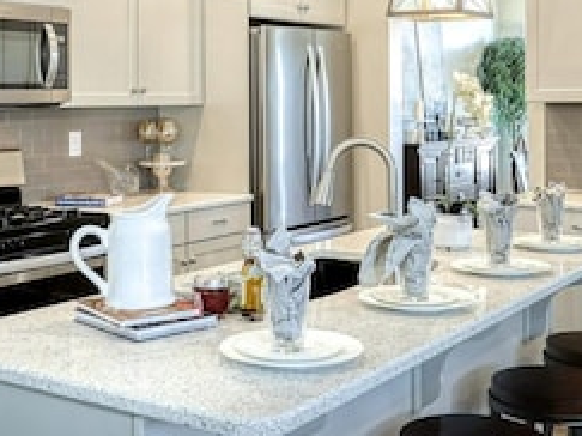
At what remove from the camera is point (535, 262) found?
10.3ft

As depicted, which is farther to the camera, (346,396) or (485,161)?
(485,161)

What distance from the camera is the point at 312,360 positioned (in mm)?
1912

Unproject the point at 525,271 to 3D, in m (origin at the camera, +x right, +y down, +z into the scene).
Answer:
(0.68, 0.16, 2.96)

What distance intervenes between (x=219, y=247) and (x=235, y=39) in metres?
1.11

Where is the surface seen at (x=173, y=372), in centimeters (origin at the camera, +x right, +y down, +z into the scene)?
(-22, 29, 187)

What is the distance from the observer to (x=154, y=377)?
1.83 meters

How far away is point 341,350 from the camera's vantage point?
78.5 inches

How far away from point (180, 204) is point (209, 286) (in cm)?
241

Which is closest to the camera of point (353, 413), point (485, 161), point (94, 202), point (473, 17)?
point (353, 413)

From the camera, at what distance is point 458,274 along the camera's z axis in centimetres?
299

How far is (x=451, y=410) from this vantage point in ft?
9.79

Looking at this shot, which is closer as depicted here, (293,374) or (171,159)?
(293,374)

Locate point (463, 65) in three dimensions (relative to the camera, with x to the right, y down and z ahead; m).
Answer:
(1.76, -1.56, 10.51)

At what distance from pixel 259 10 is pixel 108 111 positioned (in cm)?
99

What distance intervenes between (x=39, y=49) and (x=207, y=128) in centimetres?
133

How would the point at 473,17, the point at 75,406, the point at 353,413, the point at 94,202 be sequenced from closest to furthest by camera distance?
the point at 75,406
the point at 353,413
the point at 473,17
the point at 94,202

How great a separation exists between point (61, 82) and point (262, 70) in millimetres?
1238

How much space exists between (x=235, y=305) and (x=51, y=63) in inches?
87.4

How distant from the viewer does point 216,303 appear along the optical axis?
7.77ft

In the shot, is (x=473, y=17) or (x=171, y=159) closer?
(x=473, y=17)

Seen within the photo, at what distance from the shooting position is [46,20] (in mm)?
4240

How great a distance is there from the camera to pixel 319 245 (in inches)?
132
